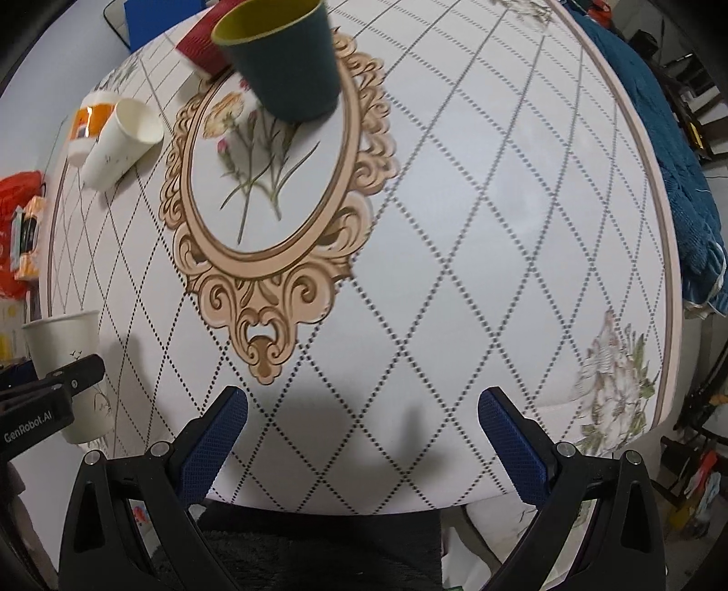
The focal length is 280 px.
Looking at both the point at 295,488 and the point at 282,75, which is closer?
the point at 282,75

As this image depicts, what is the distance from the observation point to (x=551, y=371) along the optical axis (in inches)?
7.06

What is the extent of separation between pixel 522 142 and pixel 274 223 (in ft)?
0.688

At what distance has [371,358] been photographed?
19.0 centimetres

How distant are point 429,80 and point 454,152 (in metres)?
0.080

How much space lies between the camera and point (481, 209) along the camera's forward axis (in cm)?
18.0

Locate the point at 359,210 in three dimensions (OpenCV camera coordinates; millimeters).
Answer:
(-1, -68, 186)

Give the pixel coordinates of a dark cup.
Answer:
(282,59)

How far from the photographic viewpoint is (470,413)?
186 mm

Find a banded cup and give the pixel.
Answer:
[87, 127]

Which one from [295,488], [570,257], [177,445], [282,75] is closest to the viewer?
[177,445]

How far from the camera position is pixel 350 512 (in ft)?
0.641

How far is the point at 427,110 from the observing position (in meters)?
0.178

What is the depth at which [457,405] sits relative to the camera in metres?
0.186

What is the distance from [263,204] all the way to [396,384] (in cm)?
16.3

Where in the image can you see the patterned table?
[455, 272]

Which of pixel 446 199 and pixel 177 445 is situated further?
pixel 446 199

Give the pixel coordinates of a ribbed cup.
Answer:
[201, 49]

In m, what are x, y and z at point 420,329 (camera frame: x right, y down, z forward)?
(0.040, 0.014, 0.186)

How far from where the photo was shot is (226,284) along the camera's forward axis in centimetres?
19.6

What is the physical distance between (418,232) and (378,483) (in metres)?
0.193
